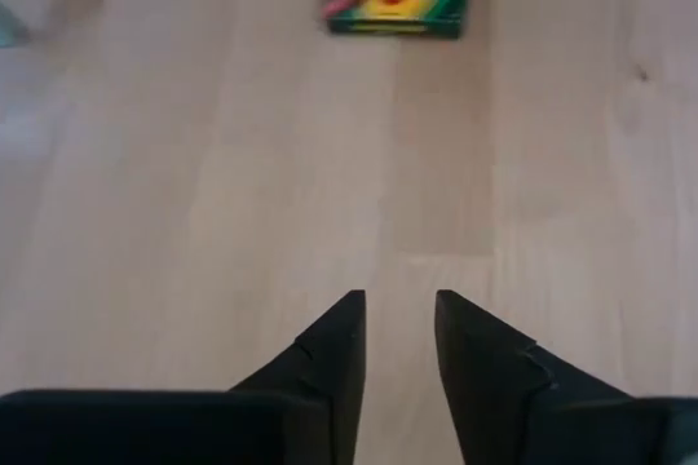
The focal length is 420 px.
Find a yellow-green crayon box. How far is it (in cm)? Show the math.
Position in the image: (444, 23)
Opposite edges: (327, 19), (464, 19)
Size in the image = 464 − 327 = 137 px
Actual size ≈ 7.1 cm
Depth = focal length × actual size / size in the image = 420 × 7.1 / 137 = 21.8 cm
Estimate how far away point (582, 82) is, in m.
0.19
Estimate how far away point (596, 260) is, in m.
0.16
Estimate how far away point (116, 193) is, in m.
0.22
